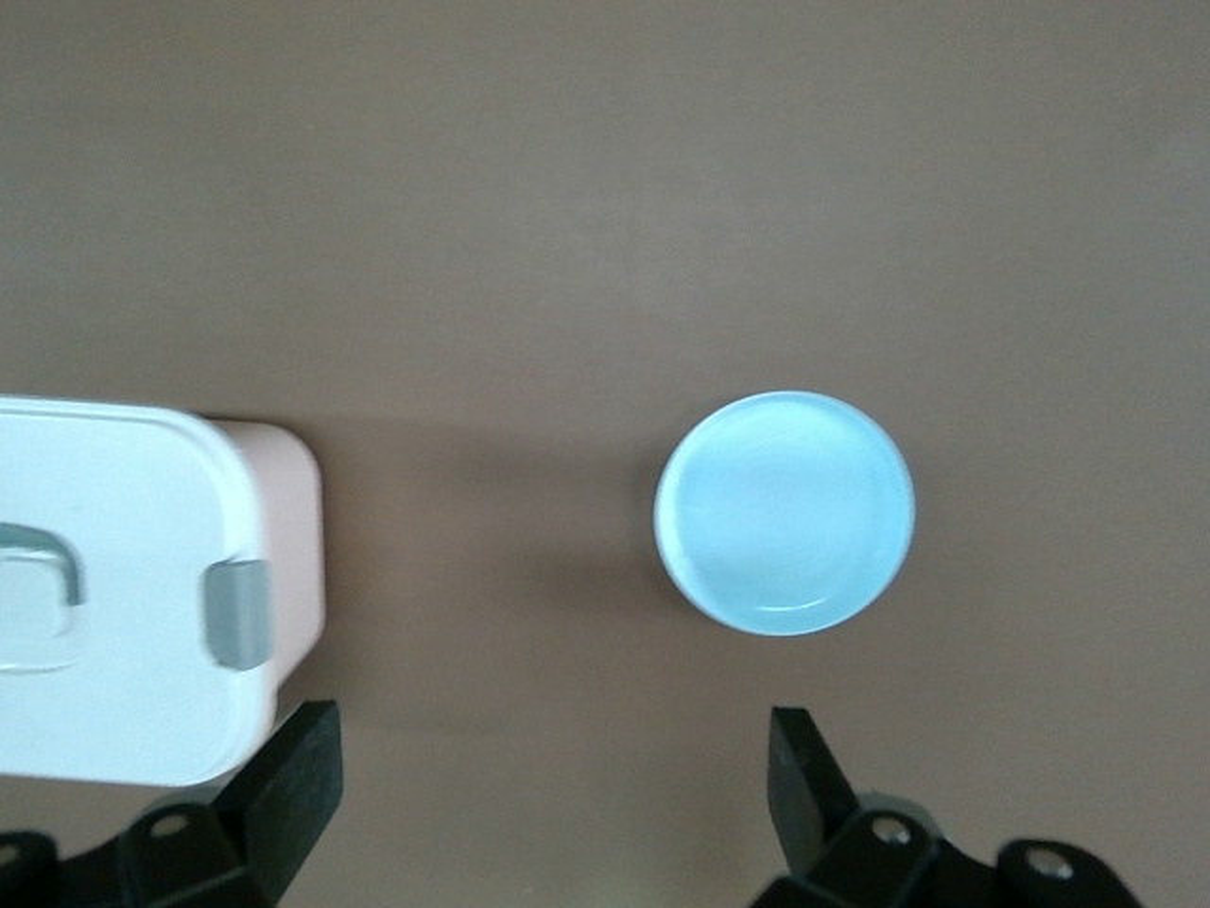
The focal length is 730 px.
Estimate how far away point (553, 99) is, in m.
0.523
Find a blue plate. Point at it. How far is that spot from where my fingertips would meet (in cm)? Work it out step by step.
Where the fingertips would meet: pixel (561, 723), depth: about 16.4 cm
Blue plate: pixel (783, 496), depth: about 55.0 cm
Ahead = object depth - fingertip depth = 55.0 - 16.4 = 38.6 cm
Right of the fingertips: about 14.2 cm
Down from the fingertips: about -3.0 cm
Total distance = sqrt(ahead^2 + right^2 + down^2) = sqrt(38.6^2 + 14.2^2 + (-3.0)^2) = 41.2 cm
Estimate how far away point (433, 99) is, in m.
0.529
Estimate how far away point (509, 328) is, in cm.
55.0
